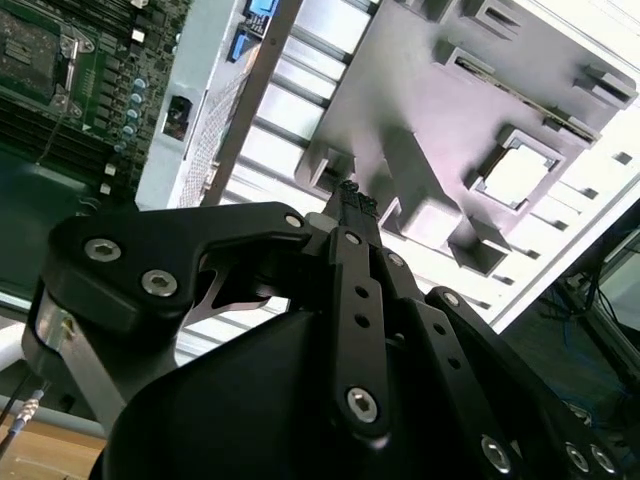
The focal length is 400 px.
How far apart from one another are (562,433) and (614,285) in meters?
1.546

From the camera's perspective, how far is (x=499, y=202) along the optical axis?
1.188ft

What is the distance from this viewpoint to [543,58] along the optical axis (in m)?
0.308

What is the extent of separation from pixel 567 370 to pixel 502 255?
172.4 centimetres

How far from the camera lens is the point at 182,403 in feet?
0.190

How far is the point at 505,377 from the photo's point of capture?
3.76 inches

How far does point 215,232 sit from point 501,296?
42.8cm

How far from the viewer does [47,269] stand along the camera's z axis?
0.072 m

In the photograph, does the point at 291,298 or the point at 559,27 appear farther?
the point at 559,27

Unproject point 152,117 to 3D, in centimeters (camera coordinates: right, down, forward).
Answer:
(-13.7, -10.0, 32.6)

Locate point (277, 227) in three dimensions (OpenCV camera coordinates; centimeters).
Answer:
(-1.1, -0.3, 10.8)

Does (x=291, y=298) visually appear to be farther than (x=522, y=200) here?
No

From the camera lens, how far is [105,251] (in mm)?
75

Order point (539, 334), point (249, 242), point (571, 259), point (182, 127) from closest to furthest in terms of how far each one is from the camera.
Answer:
1. point (249, 242)
2. point (182, 127)
3. point (571, 259)
4. point (539, 334)

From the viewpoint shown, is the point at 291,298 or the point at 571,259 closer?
the point at 291,298

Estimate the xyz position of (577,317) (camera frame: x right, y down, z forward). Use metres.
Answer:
(0.727, 0.223, 1.102)

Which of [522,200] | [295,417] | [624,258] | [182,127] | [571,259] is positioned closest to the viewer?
[295,417]

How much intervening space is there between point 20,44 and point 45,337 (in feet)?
1.056

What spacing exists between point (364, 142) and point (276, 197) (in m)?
0.100

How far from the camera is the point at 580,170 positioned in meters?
0.364

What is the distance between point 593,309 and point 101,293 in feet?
4.346

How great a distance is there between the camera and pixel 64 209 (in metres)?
0.323

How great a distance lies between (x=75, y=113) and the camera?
32.4cm
